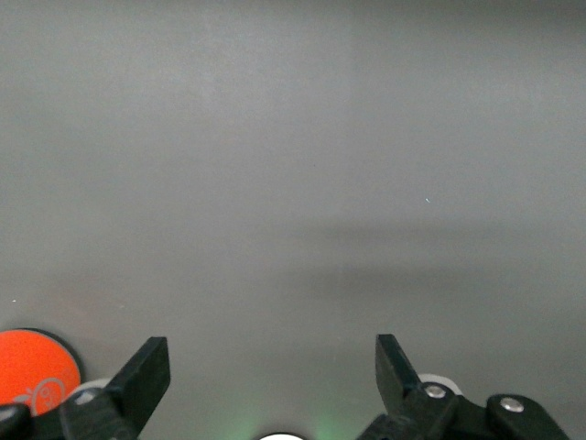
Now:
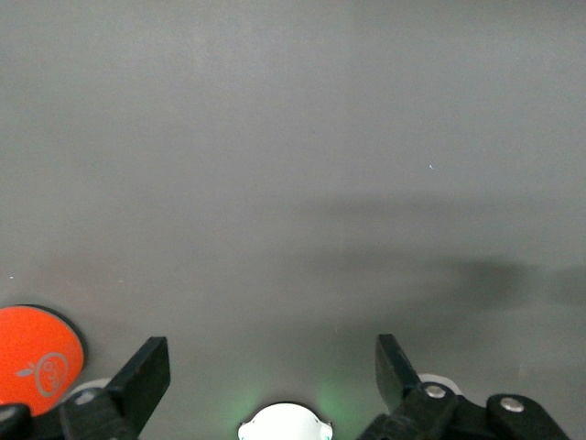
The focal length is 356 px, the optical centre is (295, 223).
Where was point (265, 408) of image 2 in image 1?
[262, 438]
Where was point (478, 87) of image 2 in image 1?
[471, 125]
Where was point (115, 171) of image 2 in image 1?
[122, 199]
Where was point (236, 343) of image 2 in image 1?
[234, 371]
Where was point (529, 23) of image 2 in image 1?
[517, 68]
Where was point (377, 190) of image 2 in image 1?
[375, 221]
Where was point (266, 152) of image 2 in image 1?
[269, 183]
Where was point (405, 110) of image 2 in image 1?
[402, 146]
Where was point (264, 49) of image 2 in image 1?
[268, 87]
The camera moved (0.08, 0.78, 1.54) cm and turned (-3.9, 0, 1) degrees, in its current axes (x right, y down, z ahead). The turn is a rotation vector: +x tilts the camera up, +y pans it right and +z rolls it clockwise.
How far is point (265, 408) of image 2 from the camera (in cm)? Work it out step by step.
Match in image 1: (262, 438)
Lens distortion: small
Corrected for the turn = (262, 438) rotated by (3.9, 0, -1) degrees = (267, 407)
Shift in x = 267 - 265 = 2 px, too small to triangulate
Depth: about 69.2 cm
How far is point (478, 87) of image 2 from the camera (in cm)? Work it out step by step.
Match in image 1: (471, 125)
Lens distortion: small
Corrected for the turn = (471, 125) rotated by (3.9, 0, -1) degrees = (473, 95)
Shift in y = 95 - 87 = 8 px, too small to triangulate
Depth: about 51.7 cm
